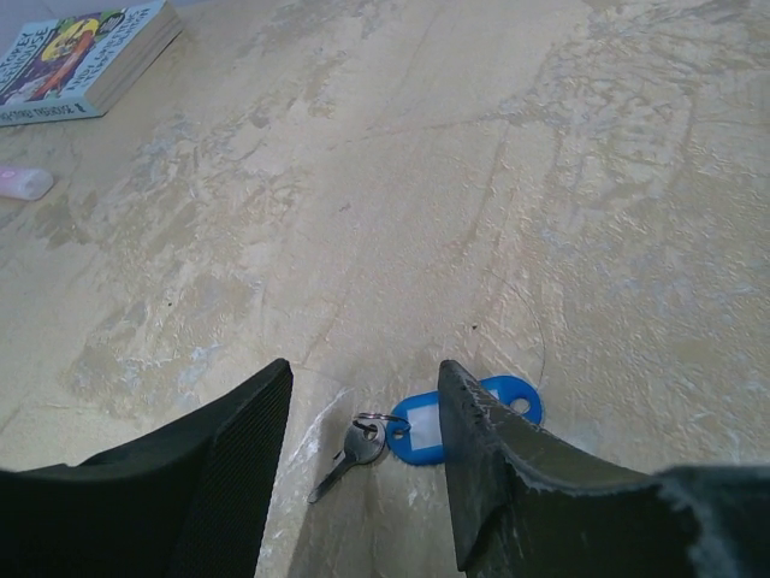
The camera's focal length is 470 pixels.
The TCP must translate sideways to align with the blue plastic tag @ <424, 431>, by 1.8 cm right.
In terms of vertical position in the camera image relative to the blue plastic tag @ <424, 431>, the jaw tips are further up.
